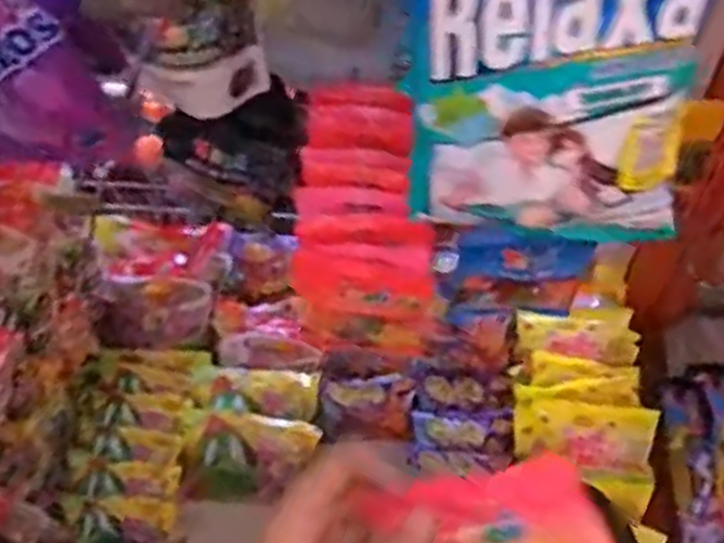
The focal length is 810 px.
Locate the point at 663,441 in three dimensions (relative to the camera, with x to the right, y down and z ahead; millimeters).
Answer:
(347, 194, 923)

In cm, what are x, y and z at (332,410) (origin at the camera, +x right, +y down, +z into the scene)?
(-3.1, 15.2, 90.1)

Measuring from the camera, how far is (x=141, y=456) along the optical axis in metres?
0.869

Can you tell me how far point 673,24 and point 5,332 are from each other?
66.9 cm

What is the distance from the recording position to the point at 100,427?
2.908 feet

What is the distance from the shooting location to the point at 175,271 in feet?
3.022

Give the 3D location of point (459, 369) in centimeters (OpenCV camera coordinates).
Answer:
(10.8, 10.6, 89.2)

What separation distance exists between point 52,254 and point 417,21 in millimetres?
620

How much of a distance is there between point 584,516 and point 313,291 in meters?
0.355

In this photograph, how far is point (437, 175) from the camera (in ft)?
1.200

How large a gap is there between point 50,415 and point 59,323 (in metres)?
0.093

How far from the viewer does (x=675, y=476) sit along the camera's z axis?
89.2 cm

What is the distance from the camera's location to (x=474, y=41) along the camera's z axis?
320 millimetres

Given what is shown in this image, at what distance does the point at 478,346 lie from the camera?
88.4 centimetres

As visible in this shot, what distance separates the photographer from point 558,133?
338 millimetres

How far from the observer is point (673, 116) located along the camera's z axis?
1.095ft

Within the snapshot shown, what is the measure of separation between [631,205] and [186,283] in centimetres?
63.3
